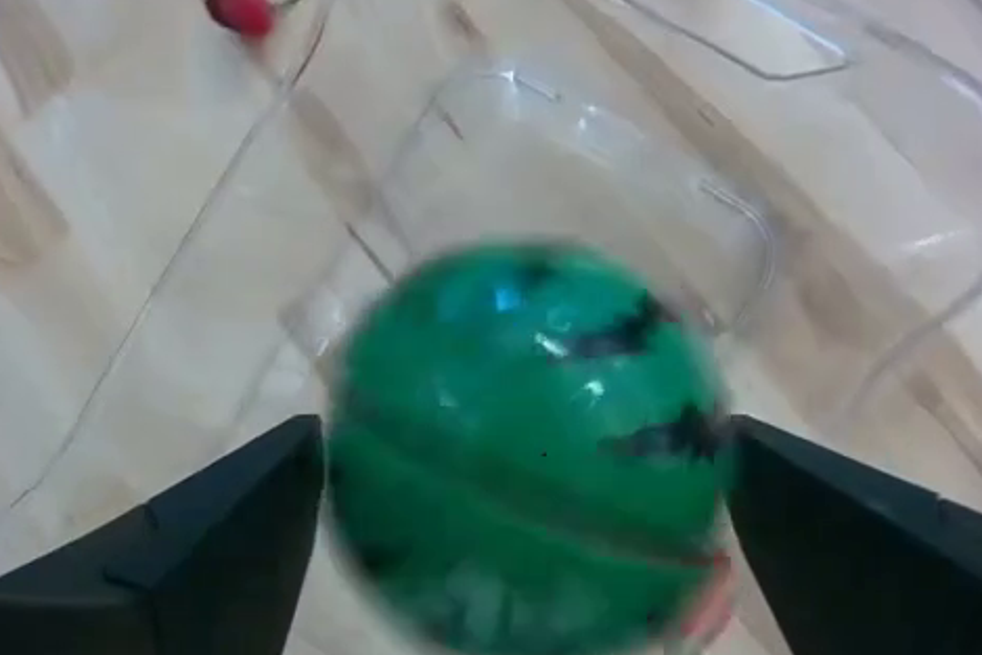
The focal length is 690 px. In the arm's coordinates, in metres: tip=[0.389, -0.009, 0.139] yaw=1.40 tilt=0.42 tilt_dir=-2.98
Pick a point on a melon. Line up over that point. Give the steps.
Melon: at (528, 453)
Where the gripper would land: (542, 443)
Gap right in the image ≈ -0.001 m
Gap up in the image ≈ 0.002 m
Image right, in the arm's axes = (cos(yaw), sin(yaw)) = (cos(1.40), sin(1.40)) = (0.170, 0.985)
Image up, in the arm's axes = (-sin(yaw), cos(yaw)) = (-0.985, 0.170)
Move = gap right × image right + gap up × image up = -0.001 × (0.170, 0.985) + 0.002 × (-0.985, 0.170) = (-0.002, -0.001) m
Goal = tip + move = (0.389, -0.009) + (-0.002, -0.001) = (0.387, -0.010) m
Distance to move = √((-0.002)² + (-0.001)²) = 0.002 m
Lined up to begin with (within 0.02 m)? 0.002 < 0.02, so yes
